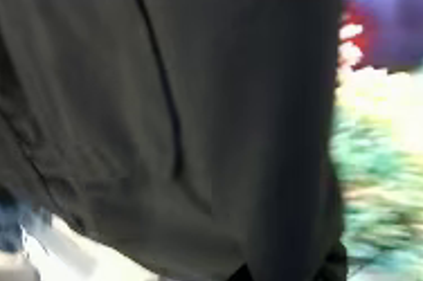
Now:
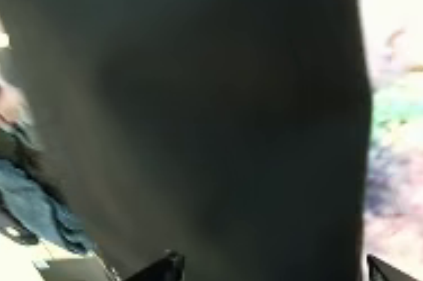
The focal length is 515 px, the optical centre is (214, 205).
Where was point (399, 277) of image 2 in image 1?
on the gripper
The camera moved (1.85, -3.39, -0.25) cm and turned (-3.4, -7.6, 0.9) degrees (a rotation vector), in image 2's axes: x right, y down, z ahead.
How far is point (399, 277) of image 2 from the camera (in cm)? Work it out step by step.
Match in image 1: it moves with the camera, so can't triangulate
Depth ≈ 14.1 cm
